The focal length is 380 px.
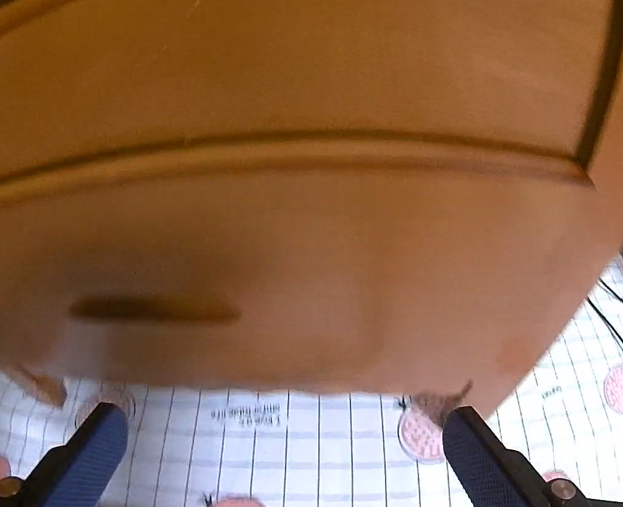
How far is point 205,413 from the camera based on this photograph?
33.3 centimetres

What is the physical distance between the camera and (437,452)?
306 mm

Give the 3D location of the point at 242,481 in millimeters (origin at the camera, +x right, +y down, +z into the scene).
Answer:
(-58, 199, 287)

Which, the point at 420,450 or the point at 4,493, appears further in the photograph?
the point at 420,450

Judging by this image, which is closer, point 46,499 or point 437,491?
point 46,499

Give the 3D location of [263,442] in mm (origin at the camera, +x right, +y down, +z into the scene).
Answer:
(-42, 171, 314)

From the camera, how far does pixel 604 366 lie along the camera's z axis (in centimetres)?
35.3

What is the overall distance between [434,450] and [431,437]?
0.01 meters

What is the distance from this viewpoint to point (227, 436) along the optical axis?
1.040 feet

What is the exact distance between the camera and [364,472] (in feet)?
0.97

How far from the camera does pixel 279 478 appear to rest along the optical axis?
29.0 centimetres

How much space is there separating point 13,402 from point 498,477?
480 mm

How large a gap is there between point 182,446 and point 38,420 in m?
0.18

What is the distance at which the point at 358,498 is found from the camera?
278 millimetres

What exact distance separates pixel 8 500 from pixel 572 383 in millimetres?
479

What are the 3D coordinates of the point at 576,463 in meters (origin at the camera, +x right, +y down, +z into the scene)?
(0.284, 0.205, 0.280)

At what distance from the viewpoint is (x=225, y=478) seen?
288 millimetres

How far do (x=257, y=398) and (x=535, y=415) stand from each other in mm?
292

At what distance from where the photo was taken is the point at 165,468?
0.29m

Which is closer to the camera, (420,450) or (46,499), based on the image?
(46,499)

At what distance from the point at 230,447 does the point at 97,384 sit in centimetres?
16.4
